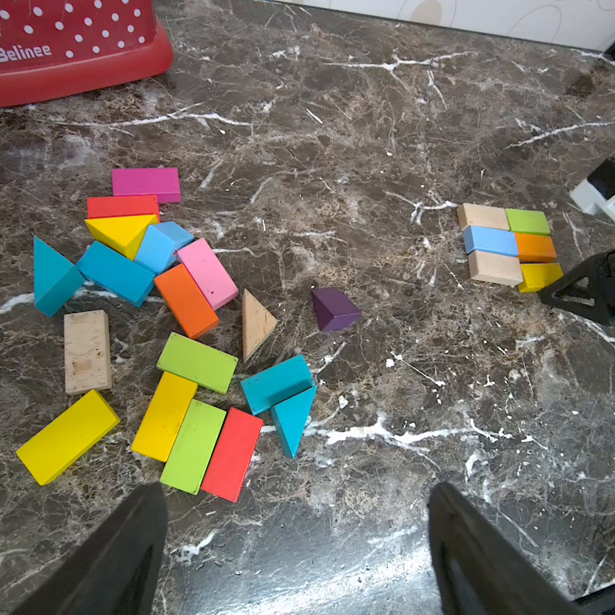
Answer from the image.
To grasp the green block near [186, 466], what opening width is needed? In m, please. The green block near [186, 466]: about 0.030 metres.
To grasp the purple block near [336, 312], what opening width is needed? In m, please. The purple block near [336, 312]: about 0.035 metres.
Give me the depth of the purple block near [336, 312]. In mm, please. It's about 308 millimetres away.
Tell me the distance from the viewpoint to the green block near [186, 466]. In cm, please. It's about 26.1 centimetres away.
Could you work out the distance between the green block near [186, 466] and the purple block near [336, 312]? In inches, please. I get 6.6 inches.
